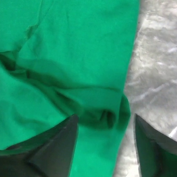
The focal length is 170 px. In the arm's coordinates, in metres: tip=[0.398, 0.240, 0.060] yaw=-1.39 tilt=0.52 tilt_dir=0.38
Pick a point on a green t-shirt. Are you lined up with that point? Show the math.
Green t-shirt: at (57, 69)
Going straight down, the gripper lands at: (106, 115)
Gap right in the image ≈ -0.052 m
Gap up in the image ≈ 0.038 m
Image right, in the arm's axes = (cos(yaw), sin(yaw)) = (cos(-1.39), sin(-1.39)) = (0.180, -0.984)
Image up, in the arm's axes = (-sin(yaw), cos(yaw)) = (0.984, 0.180)
Move = gap right * image right + gap up * image up = -0.052 * (0.180, -0.984) + 0.038 * (0.984, 0.180) = (0.028, 0.058) m
Target = tip + move = (0.398, 0.240) + (0.028, 0.058) = (0.426, 0.298) m
Length of the move = sqrt(0.028^2 + 0.058^2) = 0.064 m
Lined up (within 0.02 m)? 0.064 >= 0.02, so no
